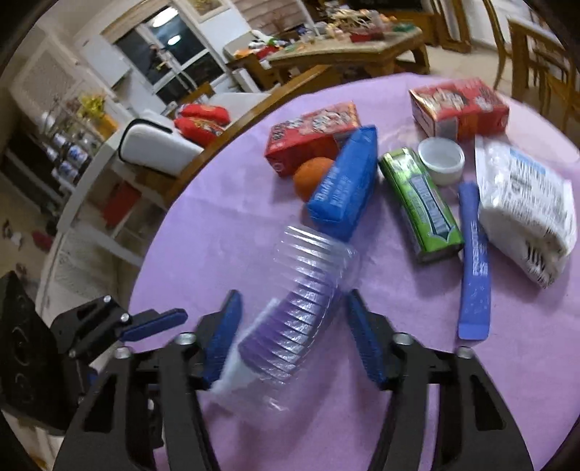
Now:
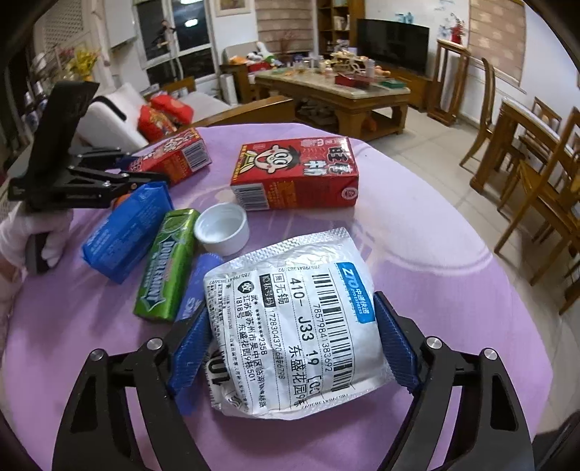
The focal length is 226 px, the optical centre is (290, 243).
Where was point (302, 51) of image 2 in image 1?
[298, 24]
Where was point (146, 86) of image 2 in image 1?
[163, 107]
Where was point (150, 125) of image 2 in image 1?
[198, 130]
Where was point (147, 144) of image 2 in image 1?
[203, 148]
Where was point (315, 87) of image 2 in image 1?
[337, 51]
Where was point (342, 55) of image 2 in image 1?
[342, 15]
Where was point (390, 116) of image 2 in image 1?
[412, 59]
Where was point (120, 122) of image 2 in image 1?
[169, 136]
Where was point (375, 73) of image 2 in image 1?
[383, 22]
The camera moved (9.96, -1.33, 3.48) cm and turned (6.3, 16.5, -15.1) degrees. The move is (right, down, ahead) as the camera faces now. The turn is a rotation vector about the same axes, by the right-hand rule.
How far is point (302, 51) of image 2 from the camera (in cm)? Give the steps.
Same point in image 1: (298, 24)
Lens distortion: too large to triangulate
Depth by eye: about 285.0 cm
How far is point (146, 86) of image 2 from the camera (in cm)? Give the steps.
Same point in image 1: (163, 107)
Lens distortion: too large to triangulate
Depth by eye: about 209.3 cm
